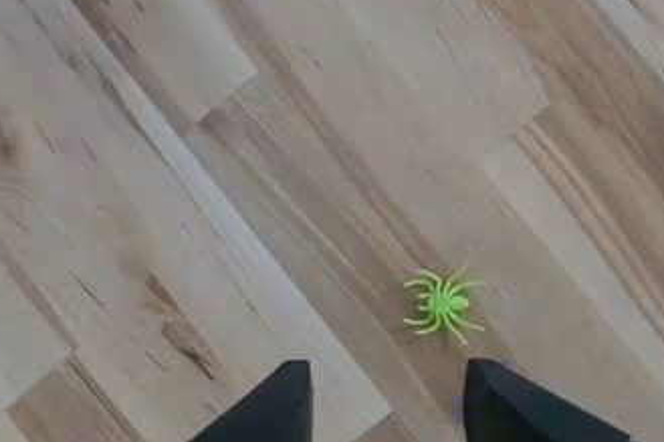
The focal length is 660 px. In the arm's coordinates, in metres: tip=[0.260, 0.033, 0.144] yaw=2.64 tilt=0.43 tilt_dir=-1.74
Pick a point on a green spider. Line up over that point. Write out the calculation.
Green spider: at (440, 301)
Going straight down, the gripper lands at: (418, 339)
Gap right in the image ≈ 0.009 m
Gap up in the image ≈ 0.015 m
Image right, in the arm's axes = (cos(yaw), sin(yaw)) = (cos(2.64), sin(2.64)) = (-0.877, 0.481)
Image up, in the arm's axes = (-sin(yaw), cos(yaw)) = (-0.481, -0.877)
Move = gap right × image right + gap up × image up = 0.009 × (-0.877, 0.481) + 0.015 × (-0.481, -0.877) = (-0.015, -0.009) m
Target = tip + move = (0.260, 0.033) + (-0.015, -0.009) = (0.245, 0.024) m
Length of the move = √((-0.015)² + (-0.009)²) = 0.017 m
Already lined up (within 0.02 m)? 0.017 < 0.02, so yes
